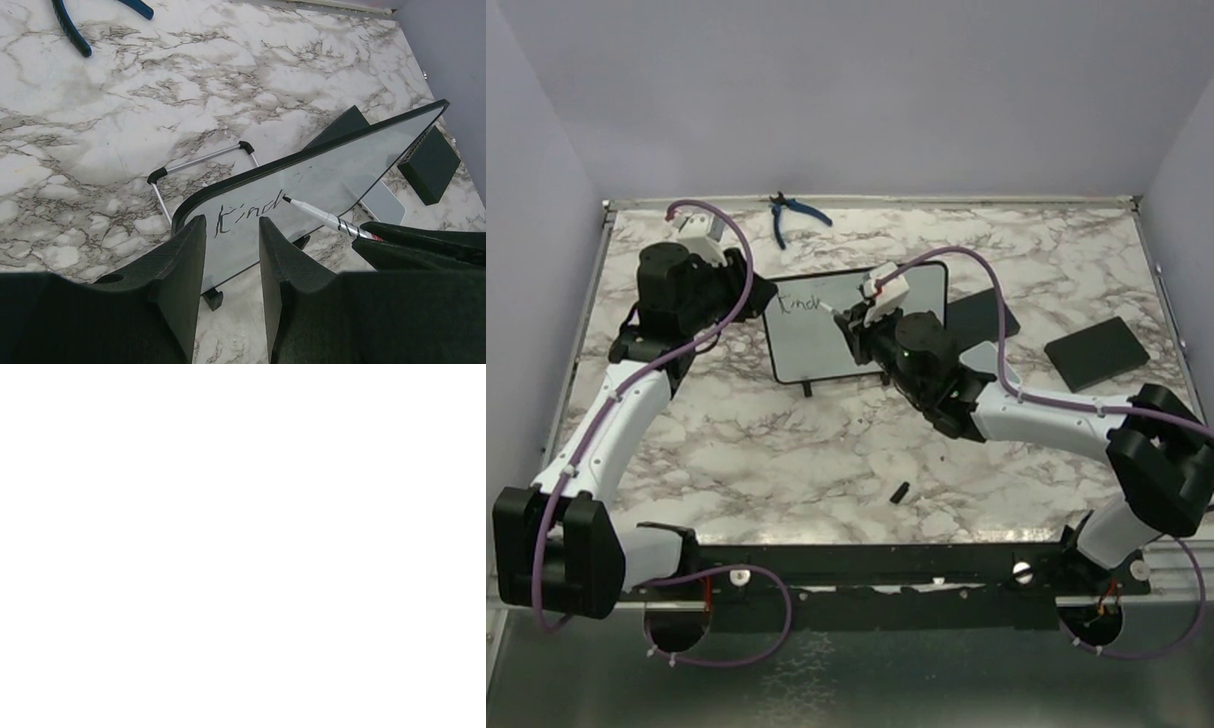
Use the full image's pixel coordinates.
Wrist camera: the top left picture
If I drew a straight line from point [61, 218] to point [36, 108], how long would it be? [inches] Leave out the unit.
5.0

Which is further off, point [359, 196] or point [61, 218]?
point [359, 196]

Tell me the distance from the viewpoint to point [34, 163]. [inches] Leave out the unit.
12.0

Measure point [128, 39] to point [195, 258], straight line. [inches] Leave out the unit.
14.9

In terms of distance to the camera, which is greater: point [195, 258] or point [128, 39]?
point [128, 39]

